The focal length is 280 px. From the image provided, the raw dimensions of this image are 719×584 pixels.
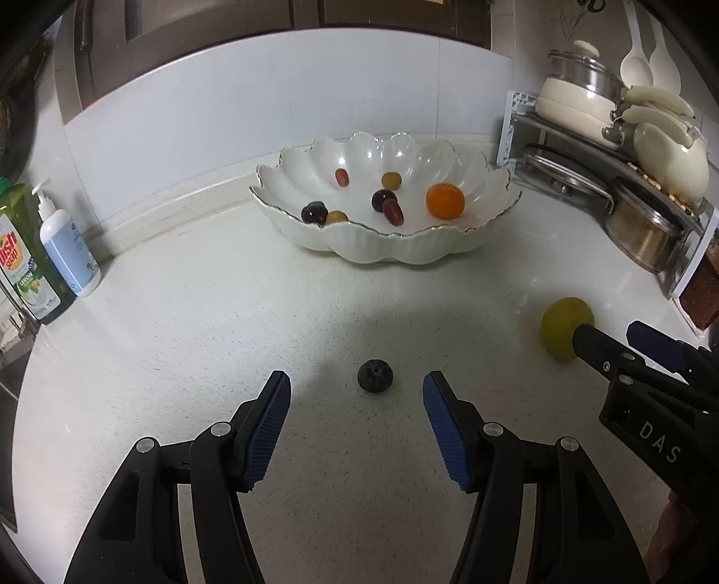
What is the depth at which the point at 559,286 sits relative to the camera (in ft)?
0.76

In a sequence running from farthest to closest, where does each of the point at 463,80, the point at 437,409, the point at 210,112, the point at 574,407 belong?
the point at 463,80
the point at 210,112
the point at 574,407
the point at 437,409

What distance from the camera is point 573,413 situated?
145 millimetres

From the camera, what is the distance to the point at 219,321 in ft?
0.72

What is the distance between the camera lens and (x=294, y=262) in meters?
0.27

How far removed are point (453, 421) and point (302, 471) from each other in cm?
10.6

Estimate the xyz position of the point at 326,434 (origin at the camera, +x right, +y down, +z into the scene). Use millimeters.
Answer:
(-18, 79, 156)

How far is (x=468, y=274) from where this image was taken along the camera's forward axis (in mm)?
245

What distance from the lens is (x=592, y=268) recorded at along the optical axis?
251 millimetres

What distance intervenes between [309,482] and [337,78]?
17.76 inches

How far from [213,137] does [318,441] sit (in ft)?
1.27

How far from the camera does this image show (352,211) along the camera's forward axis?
0.31 metres

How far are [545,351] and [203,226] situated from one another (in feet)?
1.39

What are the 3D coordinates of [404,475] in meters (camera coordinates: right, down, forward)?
(0.027, 0.098, 0.136)

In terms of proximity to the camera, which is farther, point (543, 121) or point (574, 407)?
point (543, 121)

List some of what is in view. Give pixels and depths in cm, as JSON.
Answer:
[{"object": "small dark blueberry", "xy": [375, 376], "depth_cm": 16.8}, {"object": "white scalloped bowl", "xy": [405, 252], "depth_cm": 20.4}, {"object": "yellow-green round fruit", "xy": [564, 326], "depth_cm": 15.9}]

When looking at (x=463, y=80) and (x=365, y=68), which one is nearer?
(x=365, y=68)

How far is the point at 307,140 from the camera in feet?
1.16
